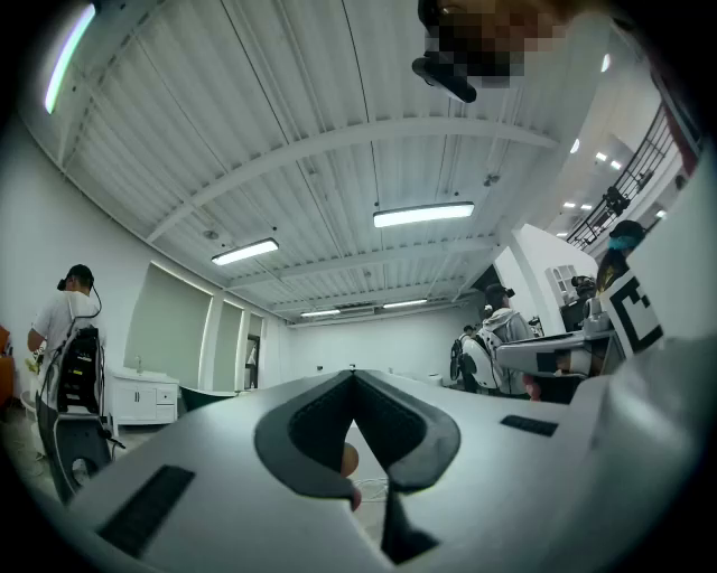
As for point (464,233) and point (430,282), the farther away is point (430,282).
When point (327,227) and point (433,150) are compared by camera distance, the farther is point (327,227).
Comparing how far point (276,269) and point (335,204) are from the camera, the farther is point (276,269).
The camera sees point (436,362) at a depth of 16 ft.
